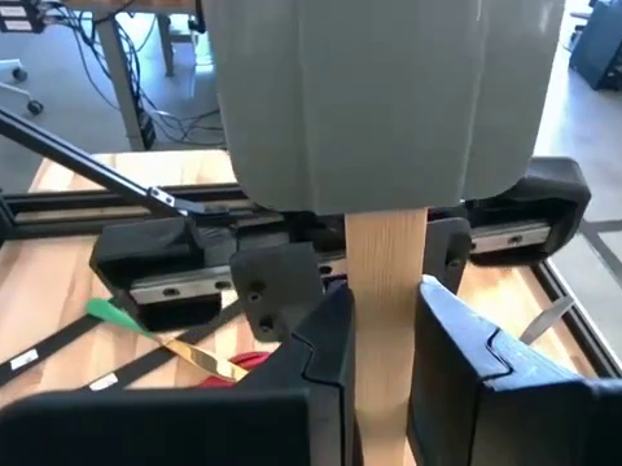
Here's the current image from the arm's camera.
The depth of the grey spatula seen at 382,105 is 7.5 cm.
Relative to the camera, point 439,388 sits at a depth of 7.8 cm.
The range from the camera to the wooden handle seen at 385,280 is 9.5 cm.
From the camera's viewpoint, the closer of point 179,432 and point 283,170 is point 179,432.
